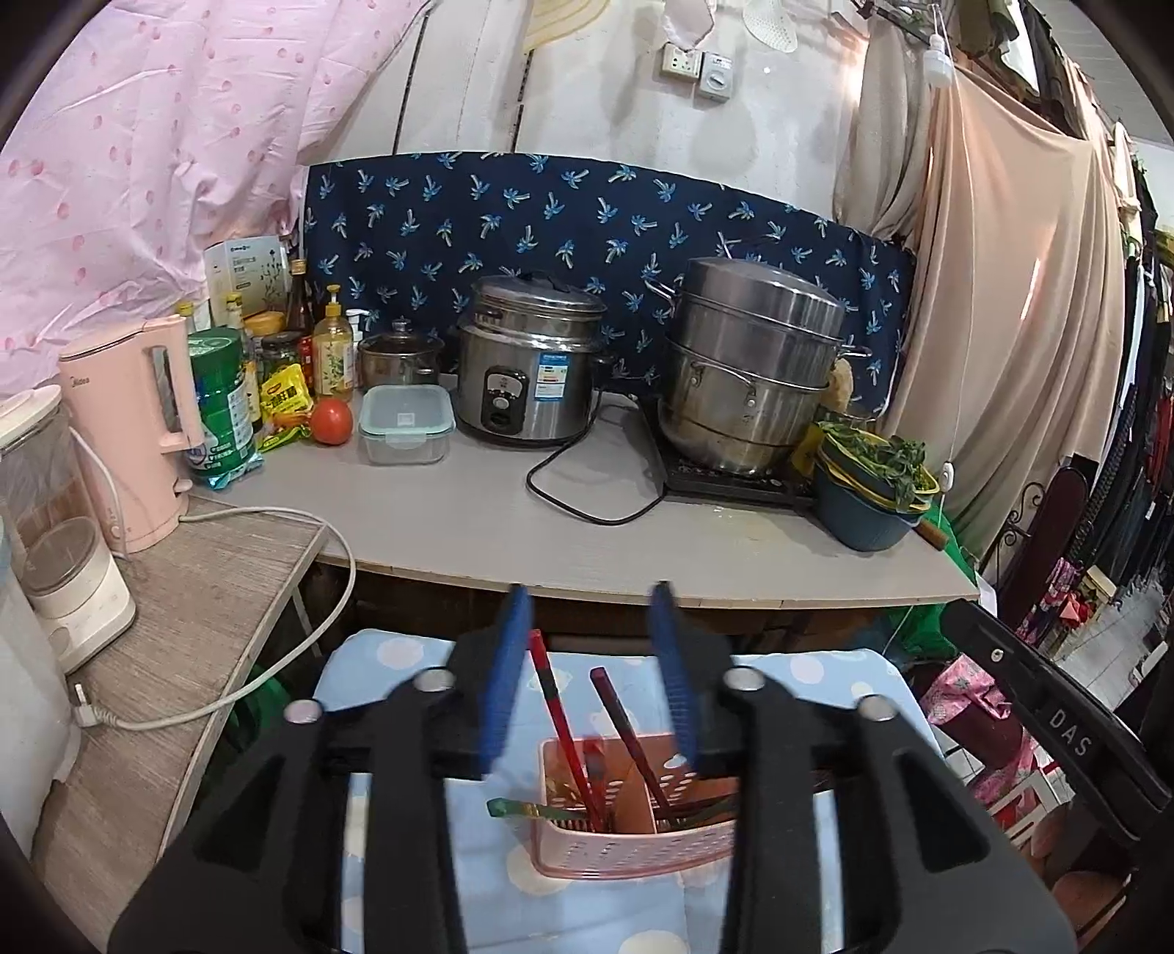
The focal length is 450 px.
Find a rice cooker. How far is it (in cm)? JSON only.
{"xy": [525, 360], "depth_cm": 66.3}
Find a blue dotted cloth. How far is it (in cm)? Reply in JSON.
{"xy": [382, 661], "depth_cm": 39.4}
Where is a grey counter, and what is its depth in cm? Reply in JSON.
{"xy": [660, 544], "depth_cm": 58.9}
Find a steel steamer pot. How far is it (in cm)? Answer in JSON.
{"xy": [748, 368], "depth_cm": 60.4}
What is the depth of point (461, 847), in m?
0.25
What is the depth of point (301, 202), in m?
0.72
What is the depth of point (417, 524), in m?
0.53
